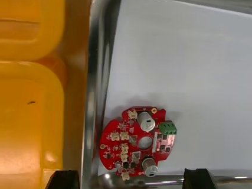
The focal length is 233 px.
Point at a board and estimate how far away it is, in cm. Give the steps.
Location: (139, 150)
Edges: (116, 175), (157, 108)
Size in pixels = sqrt((157 - 116)**2 + (175 - 108)**2) = 79 px
Real size ~ 9.4 cm
Distance = focal length * real size / size in pixels = 233 * 9.4 / 79 = 27.7 cm
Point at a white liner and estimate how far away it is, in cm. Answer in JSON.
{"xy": [203, 73], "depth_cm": 26.4}
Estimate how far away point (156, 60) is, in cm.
24.9
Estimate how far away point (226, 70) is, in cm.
26.8
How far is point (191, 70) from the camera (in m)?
0.260
